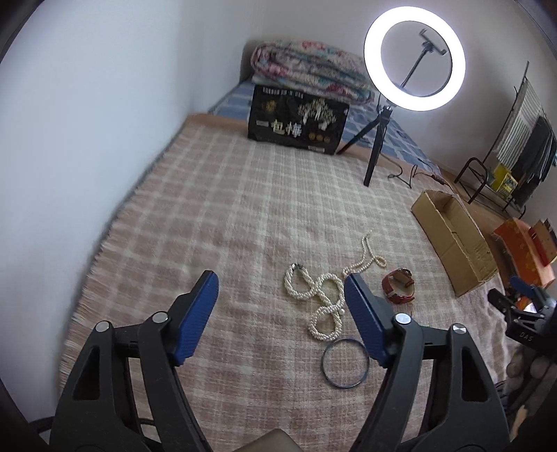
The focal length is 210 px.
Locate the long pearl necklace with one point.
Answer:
(320, 292)

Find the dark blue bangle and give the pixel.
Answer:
(345, 362)

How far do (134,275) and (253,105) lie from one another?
0.427m

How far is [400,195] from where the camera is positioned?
49.4 centimetres

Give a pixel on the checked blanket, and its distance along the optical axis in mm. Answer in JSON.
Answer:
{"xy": [243, 209], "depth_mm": 346}

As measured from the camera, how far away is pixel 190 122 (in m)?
0.504

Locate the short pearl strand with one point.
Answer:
(365, 257)

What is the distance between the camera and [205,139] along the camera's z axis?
47.3 centimetres

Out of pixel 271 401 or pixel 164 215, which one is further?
pixel 164 215

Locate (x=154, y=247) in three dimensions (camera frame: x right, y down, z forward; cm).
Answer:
(-17.3, 4.0, 26.2)

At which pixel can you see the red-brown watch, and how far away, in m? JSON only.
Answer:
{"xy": [398, 289], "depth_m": 0.301}

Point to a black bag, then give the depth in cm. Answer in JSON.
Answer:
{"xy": [297, 120], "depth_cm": 47.9}

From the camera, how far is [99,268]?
0.214 meters

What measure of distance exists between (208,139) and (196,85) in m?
0.195

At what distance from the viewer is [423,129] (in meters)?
1.522

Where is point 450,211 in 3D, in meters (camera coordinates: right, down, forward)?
(0.488, -0.022, 0.468)

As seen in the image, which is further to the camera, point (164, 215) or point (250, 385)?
point (164, 215)

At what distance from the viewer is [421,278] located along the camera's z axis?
323 mm

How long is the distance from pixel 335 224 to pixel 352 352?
218mm

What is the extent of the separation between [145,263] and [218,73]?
703 millimetres

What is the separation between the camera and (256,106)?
0.454 m

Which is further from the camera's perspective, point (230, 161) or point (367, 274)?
point (230, 161)

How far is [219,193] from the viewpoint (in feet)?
1.175
